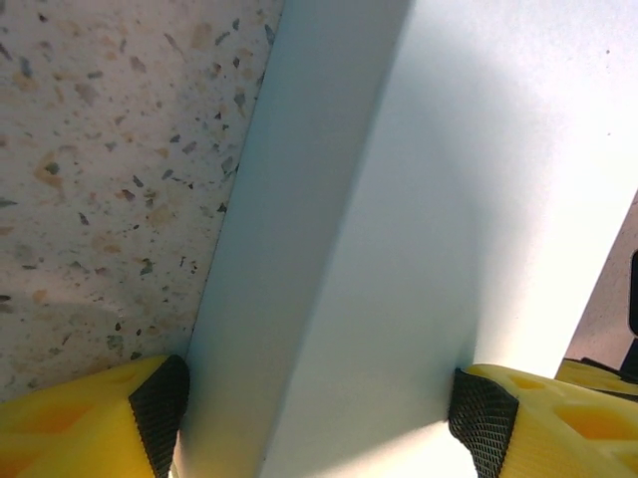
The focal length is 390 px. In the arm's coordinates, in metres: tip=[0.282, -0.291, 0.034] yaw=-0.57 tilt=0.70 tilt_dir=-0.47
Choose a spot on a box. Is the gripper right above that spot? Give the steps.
Box: pixel (399, 229)
Spot straight below the gripper: (324, 380)
Gap right in the picture ≈ 0.006 m
Gap up in the picture ≈ 0.042 m
Picture right, in the arm's axes = (cos(yaw), sin(yaw)) = (cos(-0.57), sin(-0.57)) = (0.842, -0.540)
Picture up, in the arm's axes = (-sin(yaw), cos(yaw)) = (0.540, 0.842)
Move = gap right * picture right + gap up * picture up = 0.006 * (0.842, -0.540) + 0.042 * (0.540, 0.842) = (0.028, 0.032) m
Goal = tip + move = (0.282, -0.291) + (0.028, 0.032) = (0.310, -0.259) m
Distance to move = sqrt(0.028^2 + 0.032^2) = 0.043 m
Lined up (within 0.02 m)? 0.043 >= 0.02, so no
